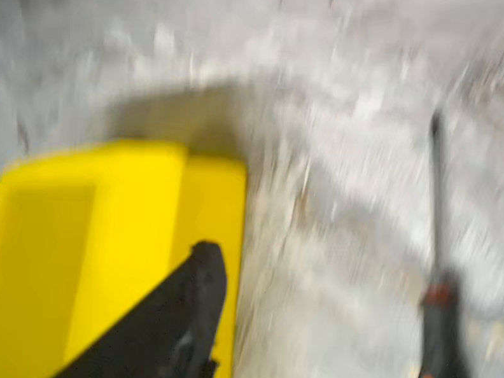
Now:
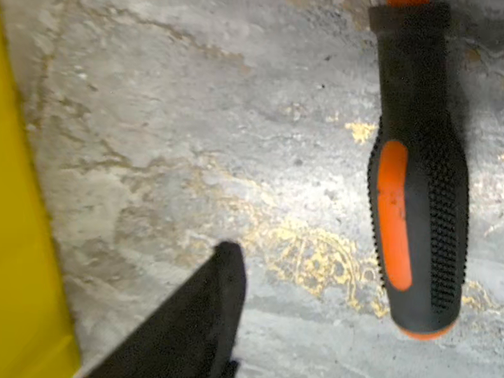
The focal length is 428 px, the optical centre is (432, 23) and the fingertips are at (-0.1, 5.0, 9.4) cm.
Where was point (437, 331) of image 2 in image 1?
out of view
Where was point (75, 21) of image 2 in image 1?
[274, 286]
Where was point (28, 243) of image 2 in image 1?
out of view
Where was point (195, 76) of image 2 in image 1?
[327, 326]
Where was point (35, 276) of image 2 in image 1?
out of view
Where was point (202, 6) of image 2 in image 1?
[337, 285]
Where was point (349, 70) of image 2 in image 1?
[406, 333]
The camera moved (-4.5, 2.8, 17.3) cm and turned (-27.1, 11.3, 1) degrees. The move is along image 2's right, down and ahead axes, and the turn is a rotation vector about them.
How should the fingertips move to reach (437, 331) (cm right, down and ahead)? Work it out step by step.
In image 1: out of view, so can't triangulate
Estimated depth ≈ 13.0 cm
Right of the camera ≈ 0.2 cm
Down from the camera ≈ 8.8 cm
From the fingertips = (right, down, depth) − fingertips = (0.2, 8.8, 13.0) − (-0.1, 5.0, 9.4) = (0.3, 3.8, 3.6) cm
If I closed now, would that point be between the fingertips? no
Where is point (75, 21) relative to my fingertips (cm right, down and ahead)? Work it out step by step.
In image 1: (274, 286)
Lens distortion: small
Without the rotation = (274, 286) rotated by (27.1, -11.3, -1) degrees = (206, 70)
Disparity in x = 206 − 75 = 131 px
Pixels from centre = 206 − 432 = -226 px
Depth = (focal length × move right − pixels from centre × move ahead) / disparity = (428 × (-4.5) − (-226) × 17.3) / 131 = (-1926 − (-3909.8)) / 131 = 1983.8 / 131 = 15.1 cm
Right of the camera = (x − centre x) × depth / focal length = (75 − 432) × 15.1 / 428 = -12.6 cm
Down from the camera = (y − centre y) × depth / focal length = (21 − 23) × 15.1 / 428 = -0.1 cm
From the fingertips = (right, down, depth) − fingertips = (-12.6, -0.1, 15.1) − (-0.1, 5.0, 9.4) = (-12.5, -5.1, 5.7) cm
If I closed now, would that point be between the fingertips? no
